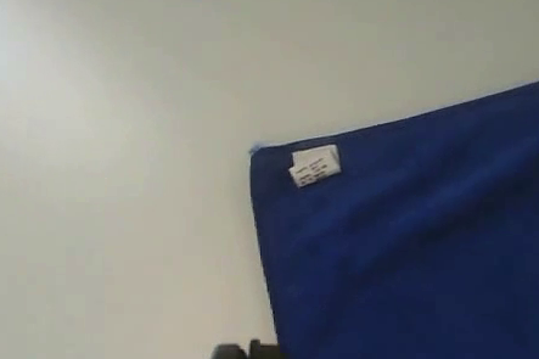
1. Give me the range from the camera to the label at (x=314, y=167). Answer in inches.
I'd say 13.2 in.
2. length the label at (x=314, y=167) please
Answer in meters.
It's about 0.029 m long.
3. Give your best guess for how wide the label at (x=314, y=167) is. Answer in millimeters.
19 mm or so.
